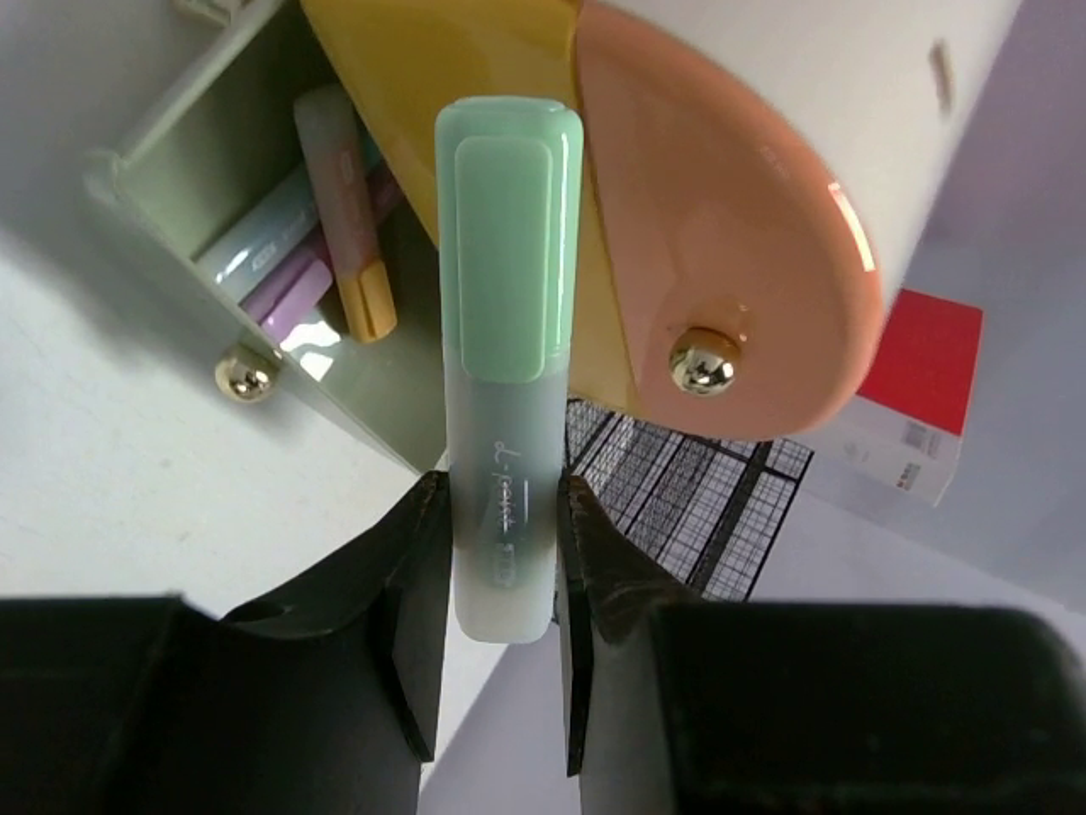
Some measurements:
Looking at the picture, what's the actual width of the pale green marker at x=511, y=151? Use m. 0.023 metres
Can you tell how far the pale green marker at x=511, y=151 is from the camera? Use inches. 4.1 inches
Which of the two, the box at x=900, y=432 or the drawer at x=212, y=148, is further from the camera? the box
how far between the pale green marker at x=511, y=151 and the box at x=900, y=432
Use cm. 34.9 centimetres
